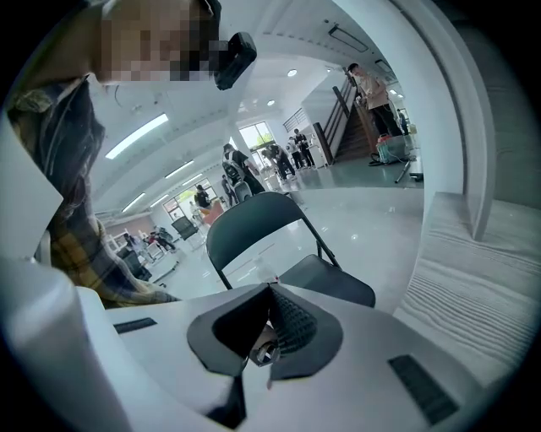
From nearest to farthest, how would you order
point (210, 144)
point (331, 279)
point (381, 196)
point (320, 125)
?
point (331, 279)
point (381, 196)
point (320, 125)
point (210, 144)

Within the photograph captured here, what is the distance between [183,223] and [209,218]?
68.7cm

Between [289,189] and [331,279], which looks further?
[289,189]

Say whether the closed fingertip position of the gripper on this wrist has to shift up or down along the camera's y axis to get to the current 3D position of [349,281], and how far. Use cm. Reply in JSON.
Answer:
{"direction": "down", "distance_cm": 17.8}

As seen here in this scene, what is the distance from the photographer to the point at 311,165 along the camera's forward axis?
4.04 metres

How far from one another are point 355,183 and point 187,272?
3.28m

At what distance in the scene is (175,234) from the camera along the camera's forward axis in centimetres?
371.6

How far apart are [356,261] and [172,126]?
3862mm

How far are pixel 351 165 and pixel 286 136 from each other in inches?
107.42

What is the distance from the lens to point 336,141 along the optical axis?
3299 mm

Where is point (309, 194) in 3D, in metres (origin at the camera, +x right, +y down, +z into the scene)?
(0.703, -0.461, 2.225)

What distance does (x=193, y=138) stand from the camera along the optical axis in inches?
107.52

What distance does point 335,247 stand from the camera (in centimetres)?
116.8

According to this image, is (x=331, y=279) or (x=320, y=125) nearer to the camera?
(x=331, y=279)

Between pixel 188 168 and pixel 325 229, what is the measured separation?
168.08 inches

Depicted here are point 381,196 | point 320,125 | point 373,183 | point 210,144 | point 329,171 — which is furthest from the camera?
point 210,144

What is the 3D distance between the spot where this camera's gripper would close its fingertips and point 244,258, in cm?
176.6

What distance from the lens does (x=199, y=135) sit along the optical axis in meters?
2.74

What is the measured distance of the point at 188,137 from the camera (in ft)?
8.48

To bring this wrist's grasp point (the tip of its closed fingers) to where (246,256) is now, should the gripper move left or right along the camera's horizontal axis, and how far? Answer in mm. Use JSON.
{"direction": "left", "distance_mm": 342}

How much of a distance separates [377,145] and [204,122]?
142.37 inches

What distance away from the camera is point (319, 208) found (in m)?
1.99

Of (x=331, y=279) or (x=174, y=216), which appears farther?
(x=174, y=216)

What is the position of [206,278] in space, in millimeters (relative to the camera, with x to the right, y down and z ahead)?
(-982, 903, 1737)

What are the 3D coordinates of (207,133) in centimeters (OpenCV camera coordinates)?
(-171.8, -235.0, 287.2)

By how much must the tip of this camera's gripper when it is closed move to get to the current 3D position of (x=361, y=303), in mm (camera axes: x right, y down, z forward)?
(297, 215, 208)

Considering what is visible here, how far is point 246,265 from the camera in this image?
5.325 feet
